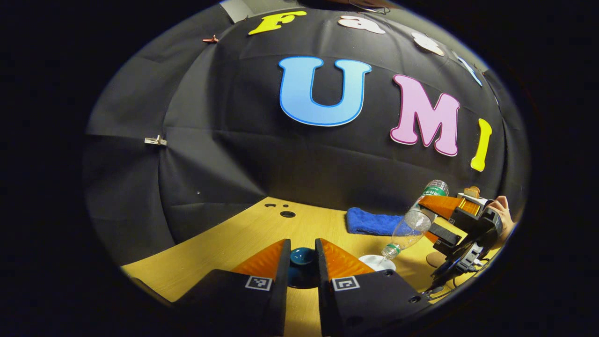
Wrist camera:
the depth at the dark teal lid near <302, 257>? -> 11.4 cm
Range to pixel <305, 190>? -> 59.9 cm
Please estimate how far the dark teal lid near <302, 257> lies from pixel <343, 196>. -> 47.7 cm
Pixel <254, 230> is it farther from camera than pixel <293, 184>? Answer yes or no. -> no
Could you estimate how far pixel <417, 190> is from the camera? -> 45.5 cm
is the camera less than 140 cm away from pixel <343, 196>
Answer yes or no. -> yes
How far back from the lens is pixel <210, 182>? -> 57.2 cm
